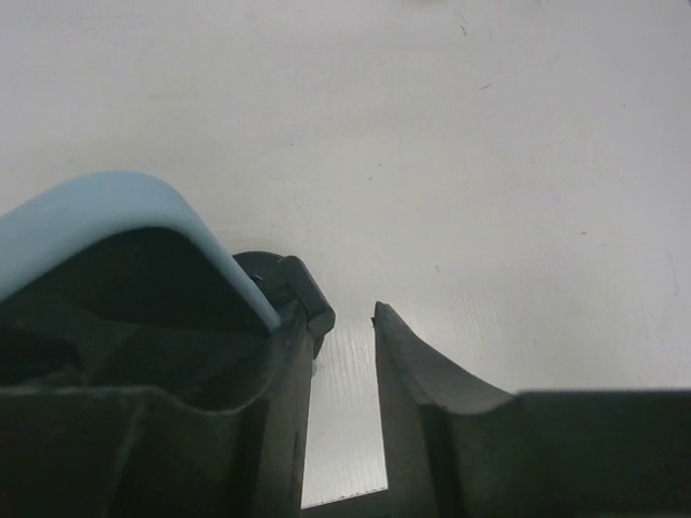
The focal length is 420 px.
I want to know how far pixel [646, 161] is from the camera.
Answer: The camera sees pixel [646, 161] at a depth of 43.4 centimetres.
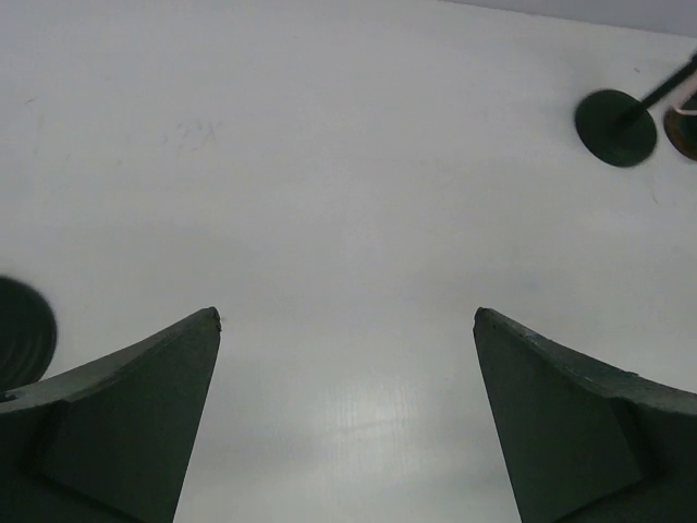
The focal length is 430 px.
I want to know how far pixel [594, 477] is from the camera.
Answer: The camera sees pixel [594, 477] at a depth of 7.6 centimetres.
